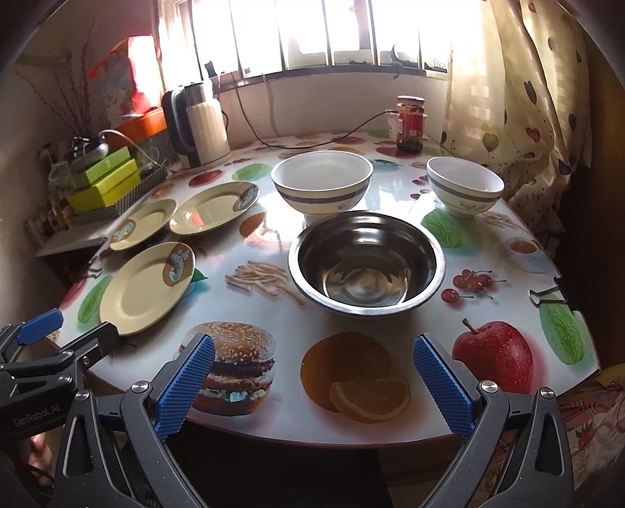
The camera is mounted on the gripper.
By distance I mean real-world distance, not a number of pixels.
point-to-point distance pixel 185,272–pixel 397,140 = 527 millimeters
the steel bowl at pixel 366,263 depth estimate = 228 millimeters
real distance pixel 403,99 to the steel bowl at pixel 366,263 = 429 millimeters
